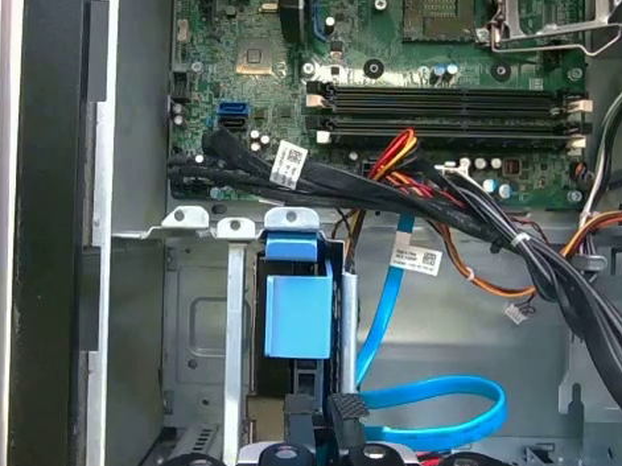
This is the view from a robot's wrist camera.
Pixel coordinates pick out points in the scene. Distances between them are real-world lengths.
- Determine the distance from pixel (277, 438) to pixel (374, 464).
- 2.7 inches
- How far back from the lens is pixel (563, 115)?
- 11.9 inches
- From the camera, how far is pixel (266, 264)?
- 6.8 inches
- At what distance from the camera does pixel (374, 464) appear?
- 4.4 inches
